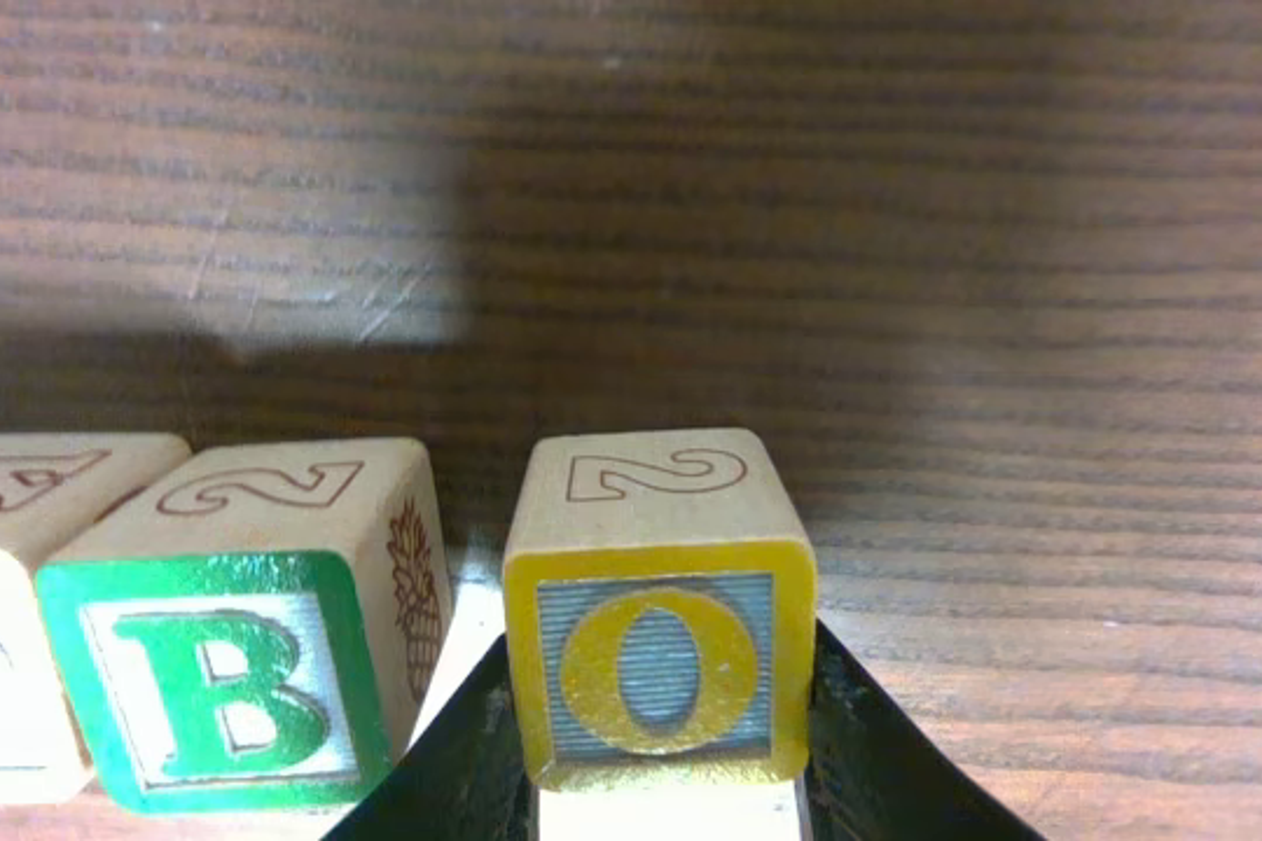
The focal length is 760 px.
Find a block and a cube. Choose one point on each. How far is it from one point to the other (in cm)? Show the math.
Block: pixel (657, 557), depth ≈ 7.6 cm
Cube: pixel (8, 491), depth ≈ 7.9 cm
Difference in the image plane ≈ 6.8 cm
Depth difference = 7.9 - 7.6 = 0.3 cm
Straight-line distance = √(difference in the image plane² + depth difference²) = √(6.8² + 0.3²) = 6.8 cm
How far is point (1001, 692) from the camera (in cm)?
11.5
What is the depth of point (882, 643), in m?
0.111
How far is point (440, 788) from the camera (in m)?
0.060
